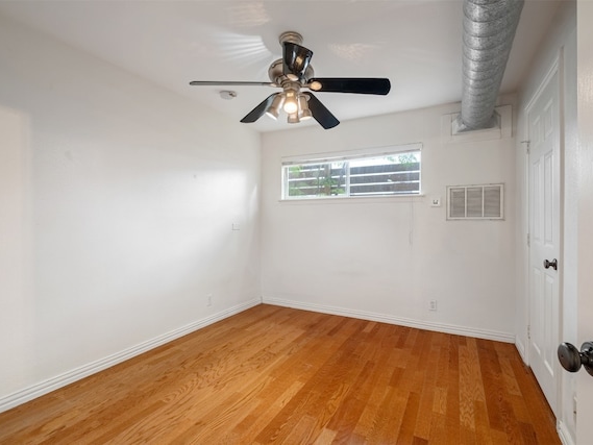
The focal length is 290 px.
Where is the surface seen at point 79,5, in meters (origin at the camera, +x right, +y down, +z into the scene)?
(-1.34, -1.34, 1.83)

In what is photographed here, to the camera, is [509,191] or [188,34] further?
[509,191]

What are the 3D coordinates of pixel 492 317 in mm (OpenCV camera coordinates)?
(2033, 981, 2887)

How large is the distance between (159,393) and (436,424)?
1867 mm

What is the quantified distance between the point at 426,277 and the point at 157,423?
2.78 meters

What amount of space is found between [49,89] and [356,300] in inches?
139

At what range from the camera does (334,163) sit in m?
3.85

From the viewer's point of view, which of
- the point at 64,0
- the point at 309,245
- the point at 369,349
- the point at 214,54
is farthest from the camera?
the point at 309,245

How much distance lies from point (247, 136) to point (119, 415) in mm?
3259

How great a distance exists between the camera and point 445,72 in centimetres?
245

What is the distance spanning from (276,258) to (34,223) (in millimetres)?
2656

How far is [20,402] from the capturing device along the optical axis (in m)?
2.00

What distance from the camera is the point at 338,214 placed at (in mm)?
3716

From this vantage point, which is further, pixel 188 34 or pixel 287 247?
pixel 287 247

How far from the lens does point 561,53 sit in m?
1.59

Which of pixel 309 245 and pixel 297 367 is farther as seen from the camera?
pixel 309 245

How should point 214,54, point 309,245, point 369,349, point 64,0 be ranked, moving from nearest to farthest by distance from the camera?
point 64,0
point 214,54
point 369,349
point 309,245

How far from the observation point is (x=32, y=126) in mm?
2066

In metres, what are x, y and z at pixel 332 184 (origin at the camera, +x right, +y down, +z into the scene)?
(0.50, -0.51, 3.85)

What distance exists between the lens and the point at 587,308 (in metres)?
0.60

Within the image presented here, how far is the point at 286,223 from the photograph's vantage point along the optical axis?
409 cm

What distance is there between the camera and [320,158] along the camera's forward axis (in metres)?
3.87

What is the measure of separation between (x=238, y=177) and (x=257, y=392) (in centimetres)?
259
